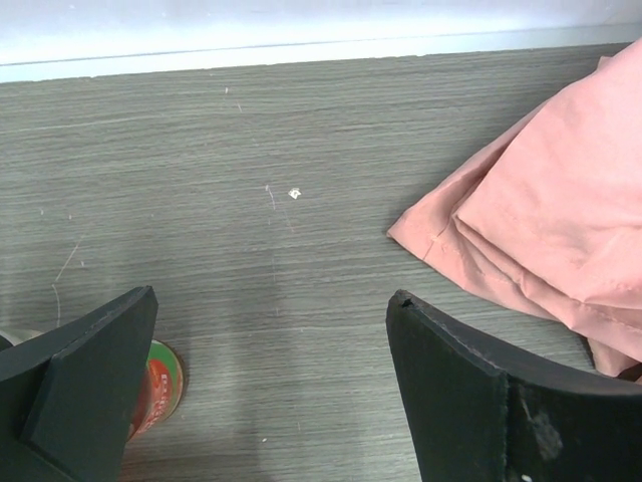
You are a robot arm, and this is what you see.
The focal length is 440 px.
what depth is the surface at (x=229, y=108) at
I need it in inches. around 12.5 in
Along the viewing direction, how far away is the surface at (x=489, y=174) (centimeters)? around 26.6 cm
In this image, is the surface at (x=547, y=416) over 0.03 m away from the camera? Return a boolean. true
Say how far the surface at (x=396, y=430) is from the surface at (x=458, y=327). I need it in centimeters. around 19.2 cm
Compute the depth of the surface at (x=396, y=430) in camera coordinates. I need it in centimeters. around 27.4 cm
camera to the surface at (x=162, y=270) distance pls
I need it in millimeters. around 284 mm
